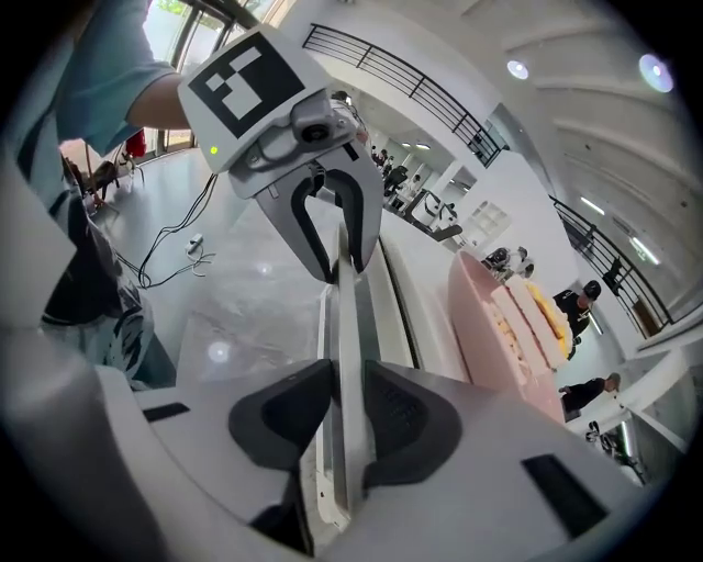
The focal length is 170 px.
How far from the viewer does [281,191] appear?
0.116 m

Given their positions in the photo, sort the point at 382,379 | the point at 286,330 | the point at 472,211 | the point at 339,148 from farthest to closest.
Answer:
the point at 472,211 → the point at 286,330 → the point at 339,148 → the point at 382,379

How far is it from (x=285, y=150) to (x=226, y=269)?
0.323 meters

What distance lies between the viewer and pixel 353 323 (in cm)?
11.9

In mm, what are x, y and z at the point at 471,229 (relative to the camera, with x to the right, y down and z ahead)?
(3030, -1222, 3508)

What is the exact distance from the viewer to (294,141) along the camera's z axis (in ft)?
0.324

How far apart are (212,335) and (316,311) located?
20.8 cm

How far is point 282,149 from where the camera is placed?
0.329ft

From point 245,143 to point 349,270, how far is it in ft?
0.427

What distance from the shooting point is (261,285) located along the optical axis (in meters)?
0.336

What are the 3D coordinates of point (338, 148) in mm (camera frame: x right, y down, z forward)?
(-9, -102, 111)

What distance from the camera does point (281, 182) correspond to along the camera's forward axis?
114 millimetres

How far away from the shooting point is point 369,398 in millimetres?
90

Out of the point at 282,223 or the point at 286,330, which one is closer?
the point at 282,223

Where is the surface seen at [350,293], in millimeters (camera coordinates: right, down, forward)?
(1, 12, 134)

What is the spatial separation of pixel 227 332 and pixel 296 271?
8.01 inches

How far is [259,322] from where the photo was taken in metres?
0.287

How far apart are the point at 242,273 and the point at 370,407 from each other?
36.3 cm

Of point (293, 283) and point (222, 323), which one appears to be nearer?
point (222, 323)

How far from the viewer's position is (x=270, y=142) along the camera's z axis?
0.314 ft

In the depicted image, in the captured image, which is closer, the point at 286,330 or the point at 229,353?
the point at 229,353

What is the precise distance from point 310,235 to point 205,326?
27.0 cm

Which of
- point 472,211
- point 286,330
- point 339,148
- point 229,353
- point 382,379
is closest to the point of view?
point 382,379
